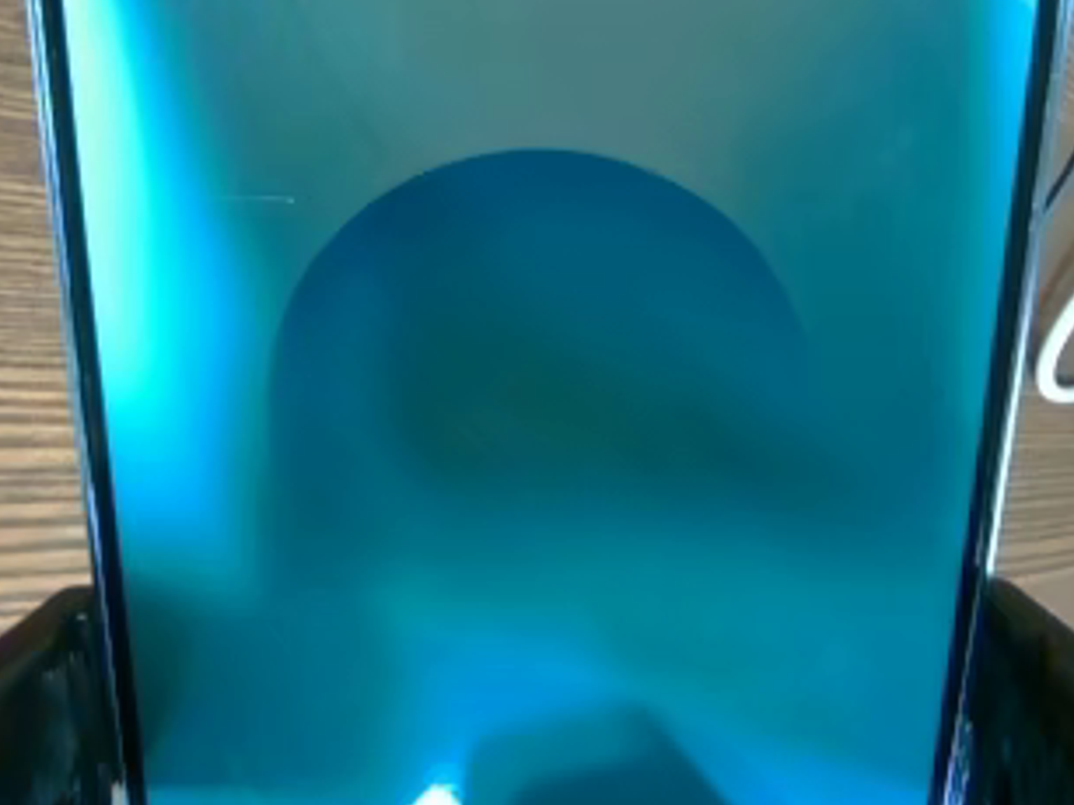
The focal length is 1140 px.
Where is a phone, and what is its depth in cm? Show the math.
Pixel: (547, 36)
Edges: (68, 309), (1026, 309)
Span in the image = 1026 - 68 = 958 px
Actual span: about 6.7 cm
Depth = focal length * actual span / span in the image = 1140 * 6.7 / 958 = 8.0 cm
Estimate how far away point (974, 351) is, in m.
0.081
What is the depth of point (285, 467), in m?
0.083
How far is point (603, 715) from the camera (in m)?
0.090
